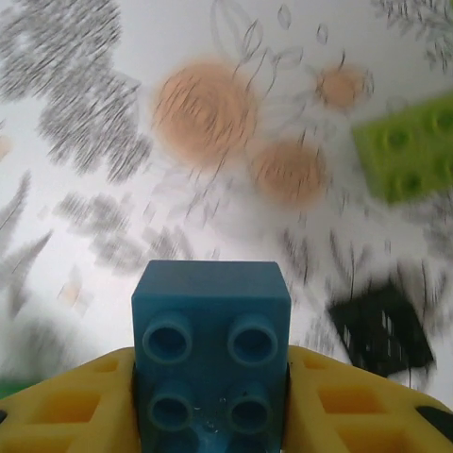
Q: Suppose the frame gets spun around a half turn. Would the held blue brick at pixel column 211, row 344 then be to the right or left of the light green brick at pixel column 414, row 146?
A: right
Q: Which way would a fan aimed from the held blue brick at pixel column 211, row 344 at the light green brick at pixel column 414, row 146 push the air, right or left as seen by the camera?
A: right
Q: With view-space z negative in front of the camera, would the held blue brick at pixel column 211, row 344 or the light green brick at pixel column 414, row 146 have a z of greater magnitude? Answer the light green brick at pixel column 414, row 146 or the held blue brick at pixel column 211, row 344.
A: the light green brick
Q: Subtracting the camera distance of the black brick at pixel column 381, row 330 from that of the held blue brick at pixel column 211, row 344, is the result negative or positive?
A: negative
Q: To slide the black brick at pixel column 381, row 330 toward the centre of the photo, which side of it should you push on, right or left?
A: right
